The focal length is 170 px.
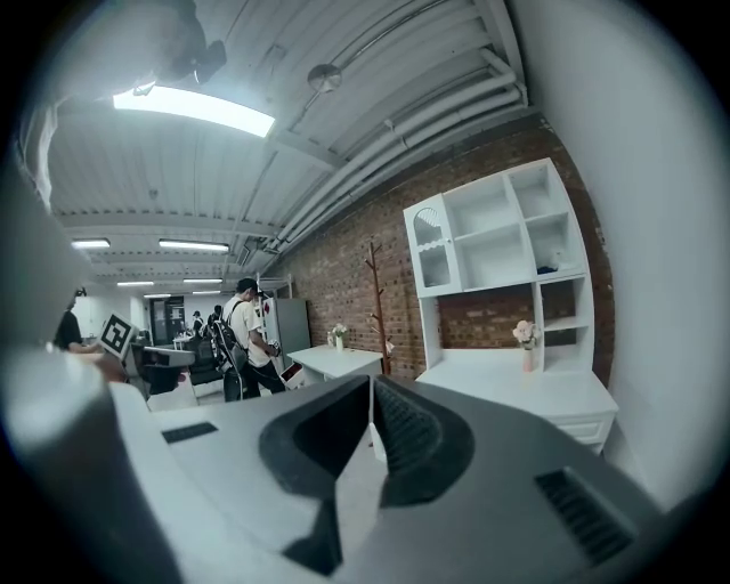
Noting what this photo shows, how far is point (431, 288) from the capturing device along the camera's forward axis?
1063 millimetres

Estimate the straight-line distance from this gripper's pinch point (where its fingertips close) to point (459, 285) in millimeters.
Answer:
1005

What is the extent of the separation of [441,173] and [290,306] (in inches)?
103.26

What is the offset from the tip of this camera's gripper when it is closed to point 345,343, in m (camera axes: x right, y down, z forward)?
(-0.260, 0.701, 2.095)

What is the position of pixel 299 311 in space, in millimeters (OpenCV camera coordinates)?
(-1074, 411, 2694)

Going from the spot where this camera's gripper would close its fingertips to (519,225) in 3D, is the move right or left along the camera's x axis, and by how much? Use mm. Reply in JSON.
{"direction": "right", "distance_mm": 848}

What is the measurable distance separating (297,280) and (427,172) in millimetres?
2729

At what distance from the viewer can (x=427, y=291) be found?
1082 mm

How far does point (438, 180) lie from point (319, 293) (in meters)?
2.127

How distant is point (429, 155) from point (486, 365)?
183.0 cm

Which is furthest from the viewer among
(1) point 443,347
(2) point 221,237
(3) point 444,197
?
(2) point 221,237

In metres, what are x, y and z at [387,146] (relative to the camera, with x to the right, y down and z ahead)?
(0.200, -1.284, 1.316)

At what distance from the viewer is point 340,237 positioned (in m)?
2.232

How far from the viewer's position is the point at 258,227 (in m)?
2.859

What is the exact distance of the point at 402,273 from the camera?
1.598 m

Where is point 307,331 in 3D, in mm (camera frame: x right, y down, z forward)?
(-959, 739, 2730)

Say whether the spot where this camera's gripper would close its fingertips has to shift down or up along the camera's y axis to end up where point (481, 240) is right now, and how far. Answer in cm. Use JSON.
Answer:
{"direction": "up", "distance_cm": 35.5}

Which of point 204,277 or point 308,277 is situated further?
point 204,277

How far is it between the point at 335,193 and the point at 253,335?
172.2cm

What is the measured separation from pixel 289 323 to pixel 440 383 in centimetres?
232.3

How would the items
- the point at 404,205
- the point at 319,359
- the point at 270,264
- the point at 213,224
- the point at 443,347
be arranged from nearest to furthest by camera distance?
the point at 443,347 < the point at 404,205 < the point at 319,359 < the point at 213,224 < the point at 270,264

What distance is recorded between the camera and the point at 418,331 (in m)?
1.483

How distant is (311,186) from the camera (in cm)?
214.3

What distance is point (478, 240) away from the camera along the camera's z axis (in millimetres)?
975

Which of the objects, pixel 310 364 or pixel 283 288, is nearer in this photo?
pixel 310 364

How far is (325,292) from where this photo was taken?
2474 mm

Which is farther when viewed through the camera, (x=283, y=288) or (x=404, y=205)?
(x=283, y=288)
